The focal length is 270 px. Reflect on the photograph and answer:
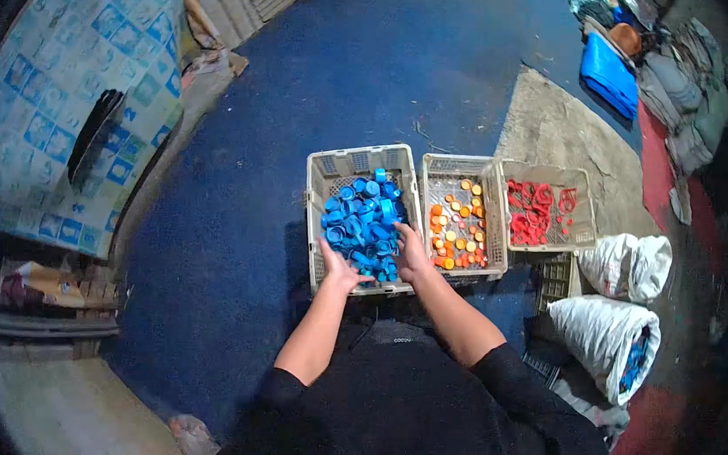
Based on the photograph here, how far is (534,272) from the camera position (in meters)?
1.299

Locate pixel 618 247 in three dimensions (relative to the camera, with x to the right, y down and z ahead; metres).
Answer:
(1.095, 0.090, 0.774)

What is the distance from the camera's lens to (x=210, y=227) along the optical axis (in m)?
1.490

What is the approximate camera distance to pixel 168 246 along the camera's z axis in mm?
1444

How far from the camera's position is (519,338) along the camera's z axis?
1.297 m

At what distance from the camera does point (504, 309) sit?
4.505ft

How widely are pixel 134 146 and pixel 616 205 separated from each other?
324.2cm

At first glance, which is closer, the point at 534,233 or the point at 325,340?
the point at 325,340

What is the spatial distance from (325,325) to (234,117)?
5.488 feet

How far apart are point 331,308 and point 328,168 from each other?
0.600 metres

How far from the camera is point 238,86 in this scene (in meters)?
1.624

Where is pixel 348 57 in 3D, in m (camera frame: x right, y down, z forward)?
(-0.118, -1.213, 1.662)

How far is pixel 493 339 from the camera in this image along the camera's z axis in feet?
1.290

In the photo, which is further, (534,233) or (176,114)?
(176,114)

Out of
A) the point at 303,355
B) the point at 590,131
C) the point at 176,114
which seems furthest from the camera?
the point at 590,131

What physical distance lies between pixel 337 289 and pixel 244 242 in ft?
3.785

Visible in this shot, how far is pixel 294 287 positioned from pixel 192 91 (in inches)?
57.91

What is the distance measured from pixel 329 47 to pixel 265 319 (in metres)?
1.916

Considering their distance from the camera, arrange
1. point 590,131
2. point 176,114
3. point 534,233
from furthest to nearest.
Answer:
point 590,131
point 176,114
point 534,233

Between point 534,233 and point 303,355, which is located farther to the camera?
point 534,233

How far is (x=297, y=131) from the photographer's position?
158.5 cm

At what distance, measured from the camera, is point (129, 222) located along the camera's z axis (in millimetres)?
1337

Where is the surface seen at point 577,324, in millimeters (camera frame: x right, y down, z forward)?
(881, 404, 805)
